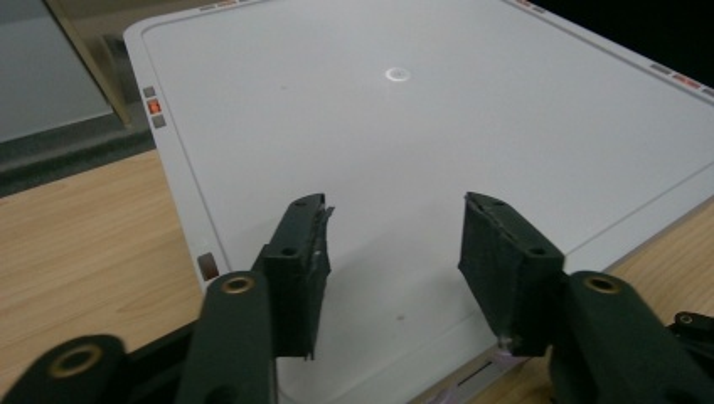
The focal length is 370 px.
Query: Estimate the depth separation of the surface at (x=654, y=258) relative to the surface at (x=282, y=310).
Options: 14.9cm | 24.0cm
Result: 24.0cm
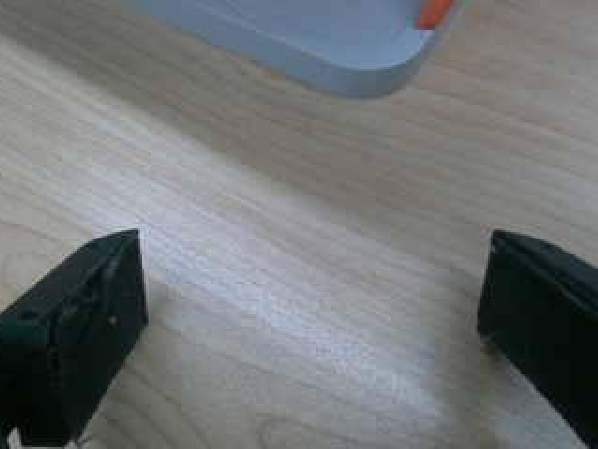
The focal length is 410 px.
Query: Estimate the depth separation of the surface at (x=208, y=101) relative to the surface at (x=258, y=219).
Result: 2.0cm
